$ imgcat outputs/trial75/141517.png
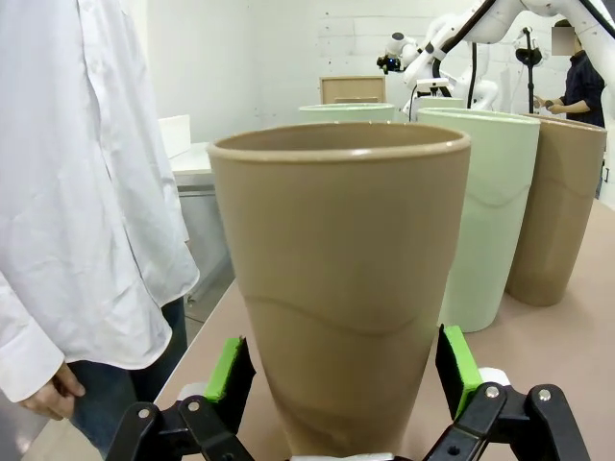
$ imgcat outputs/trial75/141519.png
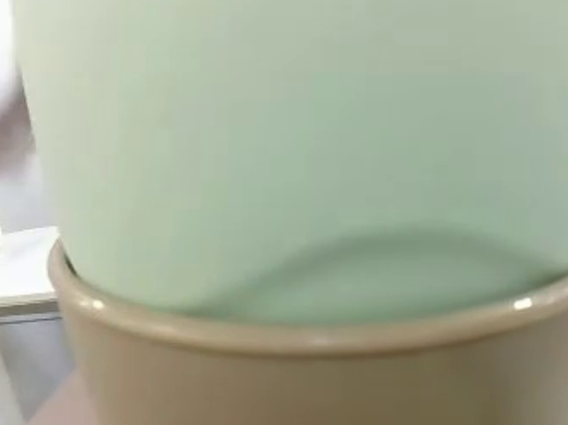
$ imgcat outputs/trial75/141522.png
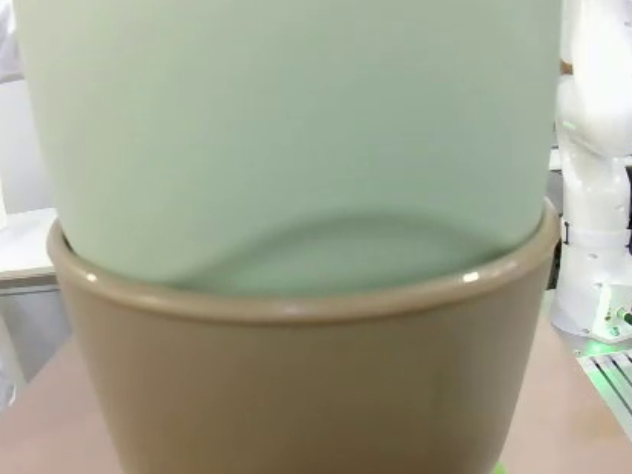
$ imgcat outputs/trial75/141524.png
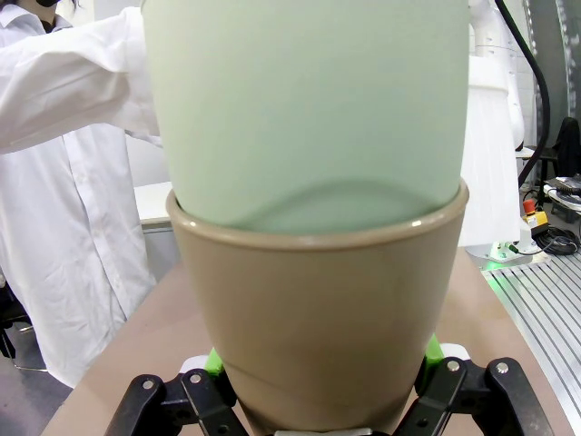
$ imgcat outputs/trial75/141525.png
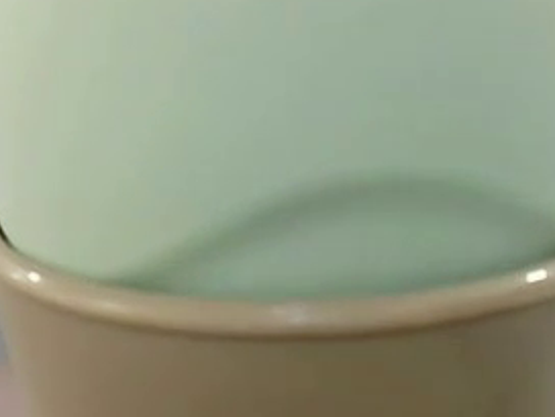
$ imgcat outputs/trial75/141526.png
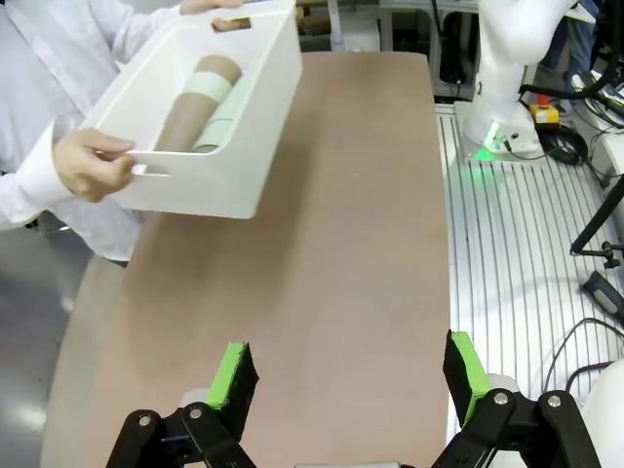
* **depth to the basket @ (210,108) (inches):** 19
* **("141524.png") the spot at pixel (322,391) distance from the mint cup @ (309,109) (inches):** 3
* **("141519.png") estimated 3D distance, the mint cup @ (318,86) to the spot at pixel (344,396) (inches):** 1
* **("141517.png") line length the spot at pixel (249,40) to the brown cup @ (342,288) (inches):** 127
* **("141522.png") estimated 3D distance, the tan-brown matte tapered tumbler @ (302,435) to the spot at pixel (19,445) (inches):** 20
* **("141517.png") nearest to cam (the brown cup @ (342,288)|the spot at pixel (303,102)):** brown cup @ (342,288)
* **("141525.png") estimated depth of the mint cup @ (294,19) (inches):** 2
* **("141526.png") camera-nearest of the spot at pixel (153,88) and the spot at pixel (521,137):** spot at pixel (153,88)
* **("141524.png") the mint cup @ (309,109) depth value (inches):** 2
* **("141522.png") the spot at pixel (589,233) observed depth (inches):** 31
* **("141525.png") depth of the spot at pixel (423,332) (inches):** 2
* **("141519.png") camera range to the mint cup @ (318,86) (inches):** 2
